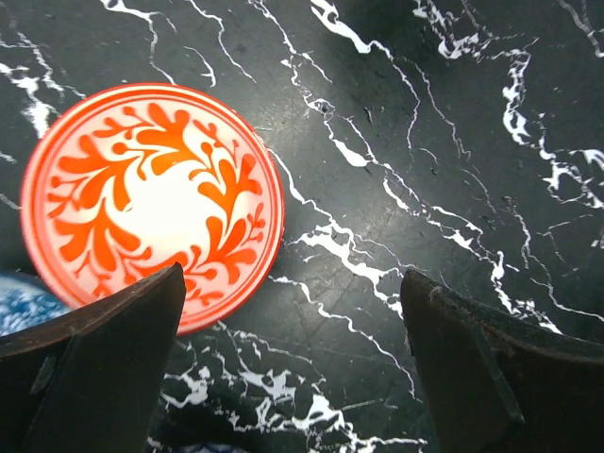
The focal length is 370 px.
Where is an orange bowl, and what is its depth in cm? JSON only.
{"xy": [149, 178], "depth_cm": 20.2}
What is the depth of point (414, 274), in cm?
13.6
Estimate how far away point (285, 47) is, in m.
0.228
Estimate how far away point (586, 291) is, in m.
0.284
